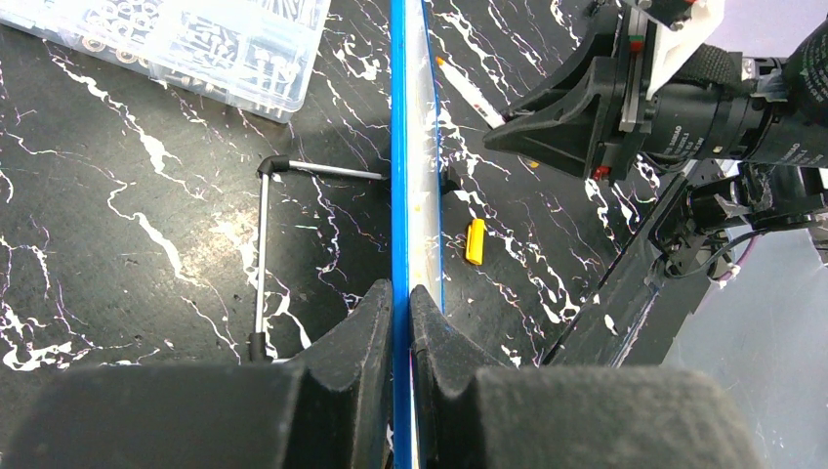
Someone faces the lens and wants the small orange cap at (475, 241). Starting from the hex key at (263, 254), which way should they reach, their left or right? left
To set a block down between the hex key at (263, 254) and the small orange cap at (475, 241) in the image, which side of the hex key at (263, 254) should it go on, right or left? right
